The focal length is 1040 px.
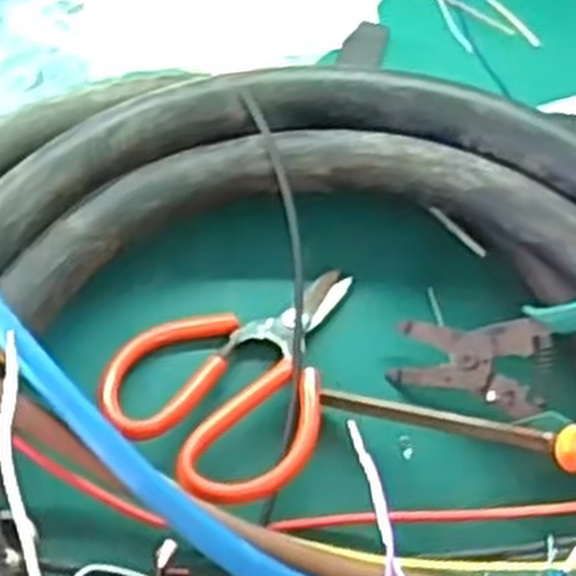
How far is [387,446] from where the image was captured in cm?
61.5

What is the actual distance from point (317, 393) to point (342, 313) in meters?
0.081

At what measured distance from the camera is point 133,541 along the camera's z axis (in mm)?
568

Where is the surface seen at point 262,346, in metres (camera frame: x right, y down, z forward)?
(-0.016, 0.035, 0.630)

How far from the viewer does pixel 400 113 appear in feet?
2.094

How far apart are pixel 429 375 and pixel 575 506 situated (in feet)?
0.368

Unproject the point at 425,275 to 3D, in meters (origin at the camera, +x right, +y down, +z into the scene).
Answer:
(0.088, -0.008, 0.672)

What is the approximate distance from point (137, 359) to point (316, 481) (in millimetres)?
125

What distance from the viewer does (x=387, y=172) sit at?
2.089ft

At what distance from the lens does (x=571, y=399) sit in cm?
63.0

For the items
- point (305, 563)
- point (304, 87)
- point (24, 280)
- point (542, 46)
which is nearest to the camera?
point (305, 563)

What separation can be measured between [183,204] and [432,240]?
0.166 m

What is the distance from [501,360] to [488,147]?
12.9 centimetres

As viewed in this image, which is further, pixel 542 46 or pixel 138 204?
pixel 542 46

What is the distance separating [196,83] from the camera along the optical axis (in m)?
0.639

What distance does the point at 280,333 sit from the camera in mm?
623

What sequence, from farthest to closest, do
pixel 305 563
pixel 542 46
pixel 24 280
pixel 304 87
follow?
pixel 542 46 > pixel 304 87 > pixel 24 280 > pixel 305 563

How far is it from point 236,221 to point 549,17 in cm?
30.6

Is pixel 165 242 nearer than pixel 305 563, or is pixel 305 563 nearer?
pixel 305 563

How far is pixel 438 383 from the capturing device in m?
0.622

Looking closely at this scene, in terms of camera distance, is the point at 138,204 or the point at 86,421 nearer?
the point at 86,421

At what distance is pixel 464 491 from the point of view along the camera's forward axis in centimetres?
60.3

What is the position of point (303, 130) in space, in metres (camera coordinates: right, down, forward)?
(0.009, -0.098, 0.648)
